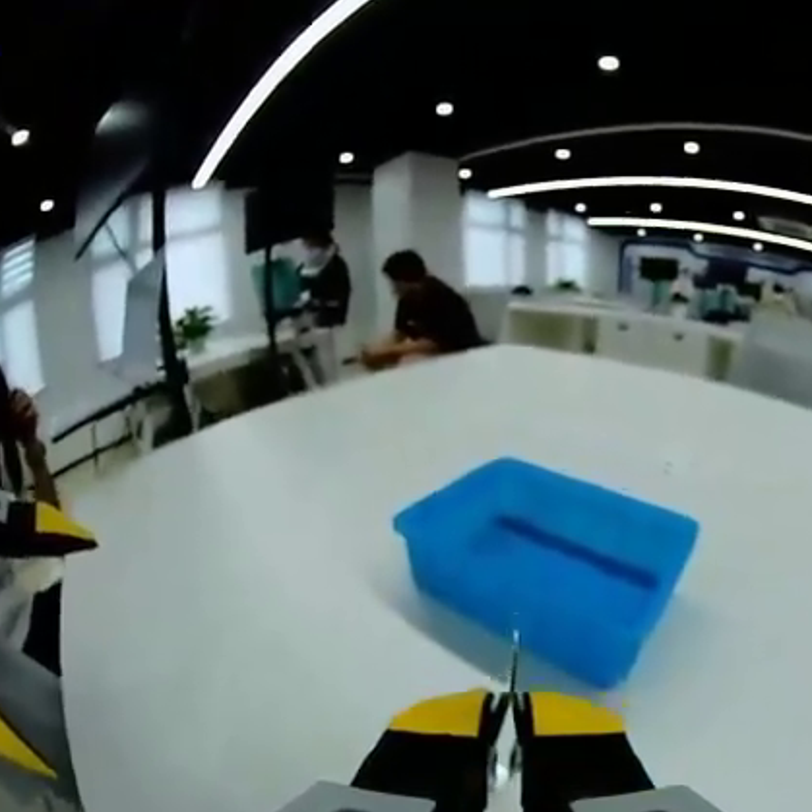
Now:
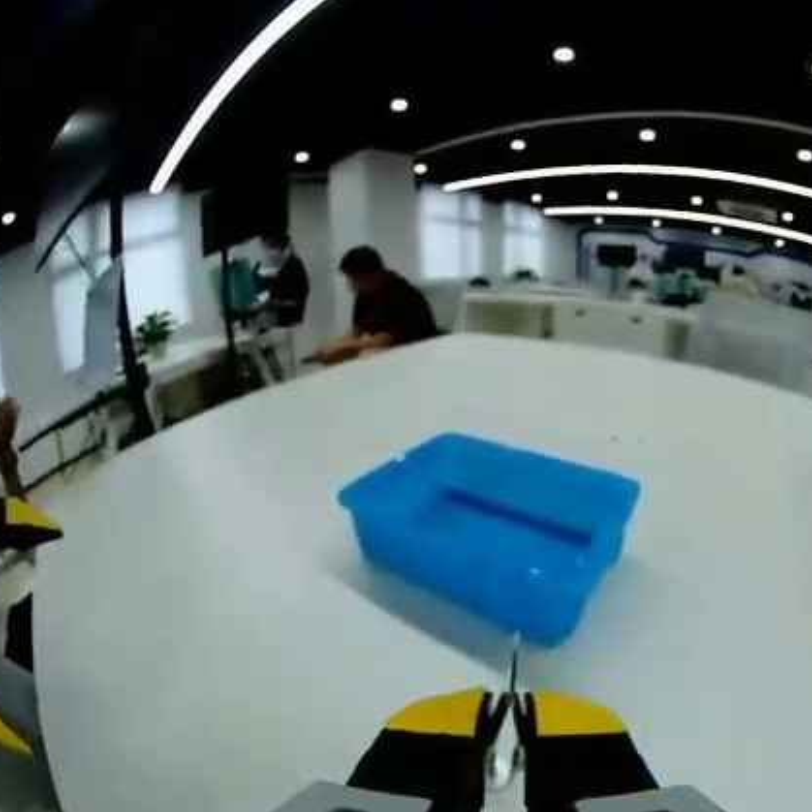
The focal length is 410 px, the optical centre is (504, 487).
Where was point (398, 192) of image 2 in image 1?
[442, 197]
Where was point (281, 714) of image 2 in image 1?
[328, 743]
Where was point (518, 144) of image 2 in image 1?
[563, 153]
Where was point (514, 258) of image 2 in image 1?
[557, 268]
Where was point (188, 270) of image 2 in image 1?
[231, 266]
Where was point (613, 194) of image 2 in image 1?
[656, 207]
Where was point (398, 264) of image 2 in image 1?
[441, 270]
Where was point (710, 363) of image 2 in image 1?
[751, 384]
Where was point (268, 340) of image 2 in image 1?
[310, 339]
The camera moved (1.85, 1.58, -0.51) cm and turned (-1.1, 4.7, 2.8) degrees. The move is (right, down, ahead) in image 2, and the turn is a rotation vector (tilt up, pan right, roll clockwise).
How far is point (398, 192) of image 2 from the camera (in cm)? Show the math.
Same point in image 1: (442, 197)
Lens distortion: too large to triangulate
Depth ≈ 329.4 cm
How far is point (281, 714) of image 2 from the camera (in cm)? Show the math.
Same point in image 1: (328, 743)
Lens distortion: too large to triangulate
Depth ≈ 17.0 cm
